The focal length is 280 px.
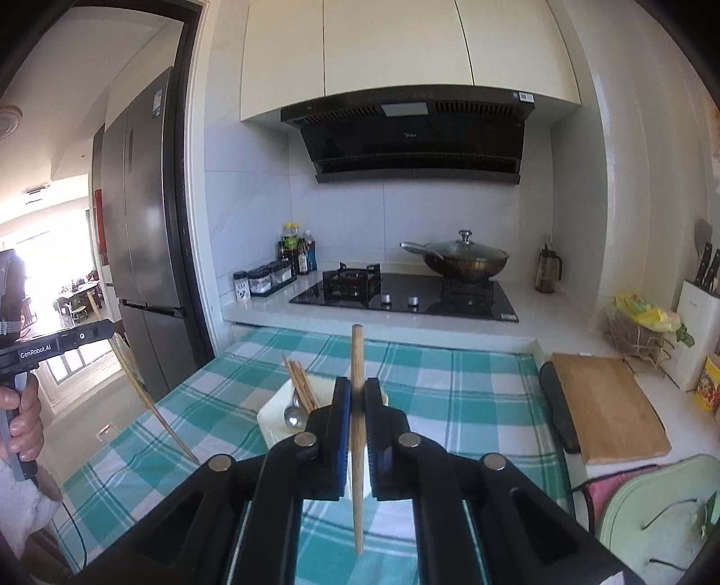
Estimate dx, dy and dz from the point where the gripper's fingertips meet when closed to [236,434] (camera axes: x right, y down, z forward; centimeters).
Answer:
(-22.7, 19.8, 32.5)

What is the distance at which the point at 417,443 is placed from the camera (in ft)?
0.232

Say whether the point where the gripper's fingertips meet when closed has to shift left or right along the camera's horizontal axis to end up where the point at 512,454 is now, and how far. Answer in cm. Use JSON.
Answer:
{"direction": "right", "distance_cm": 26.5}

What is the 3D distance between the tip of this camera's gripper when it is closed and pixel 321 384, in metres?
0.308

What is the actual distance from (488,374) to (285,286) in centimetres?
84.8

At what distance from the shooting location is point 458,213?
3.574ft

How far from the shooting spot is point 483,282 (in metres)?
0.861

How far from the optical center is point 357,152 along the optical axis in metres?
0.988

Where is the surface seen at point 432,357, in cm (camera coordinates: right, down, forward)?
(19.4, 11.8, 67.8)

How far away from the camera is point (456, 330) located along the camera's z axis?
0.691 m

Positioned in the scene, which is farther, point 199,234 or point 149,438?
point 199,234

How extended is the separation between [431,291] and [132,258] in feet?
4.494

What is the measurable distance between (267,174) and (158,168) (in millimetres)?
497

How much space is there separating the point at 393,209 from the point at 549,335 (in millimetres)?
849

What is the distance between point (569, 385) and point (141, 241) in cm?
151.9

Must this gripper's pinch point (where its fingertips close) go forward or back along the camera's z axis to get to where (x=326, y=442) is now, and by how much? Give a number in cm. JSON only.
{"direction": "back", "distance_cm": 5.6}

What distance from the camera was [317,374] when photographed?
64.4 centimetres

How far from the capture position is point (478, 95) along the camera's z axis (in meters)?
0.597

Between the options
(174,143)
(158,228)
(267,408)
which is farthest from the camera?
(158,228)

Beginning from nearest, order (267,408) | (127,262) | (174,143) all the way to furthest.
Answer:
(267,408) < (174,143) < (127,262)

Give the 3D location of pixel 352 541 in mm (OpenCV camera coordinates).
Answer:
(-5, 300, 268)

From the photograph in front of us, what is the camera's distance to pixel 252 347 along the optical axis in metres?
0.770

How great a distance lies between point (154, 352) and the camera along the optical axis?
1.190 metres

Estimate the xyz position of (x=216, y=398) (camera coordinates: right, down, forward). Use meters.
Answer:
(-0.317, 0.200, 0.552)

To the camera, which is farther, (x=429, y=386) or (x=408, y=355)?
(x=408, y=355)

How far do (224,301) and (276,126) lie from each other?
2.646 feet
